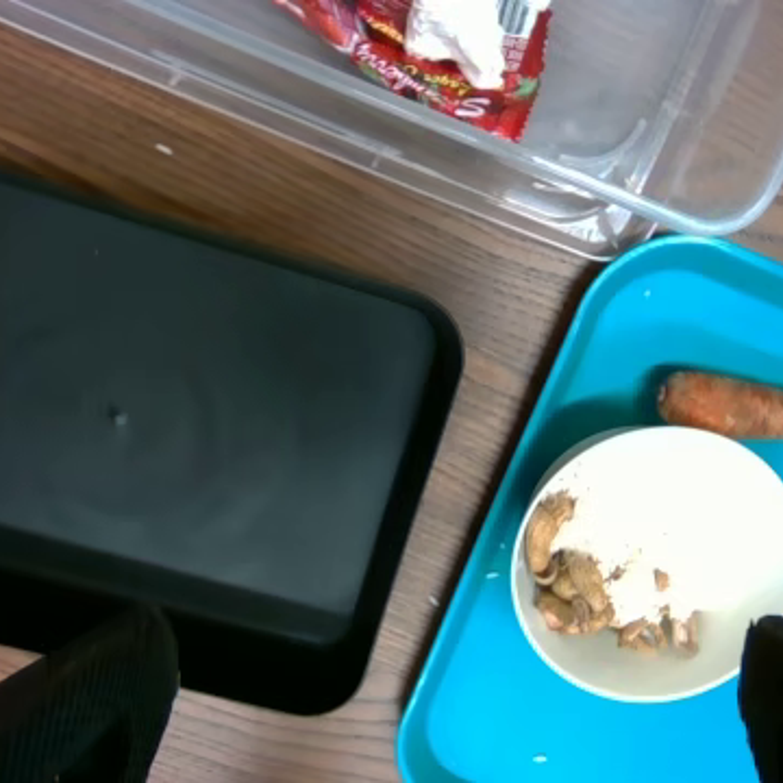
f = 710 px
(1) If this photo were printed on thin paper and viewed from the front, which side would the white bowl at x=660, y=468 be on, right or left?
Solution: right
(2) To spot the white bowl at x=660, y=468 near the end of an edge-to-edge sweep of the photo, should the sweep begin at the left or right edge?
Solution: left
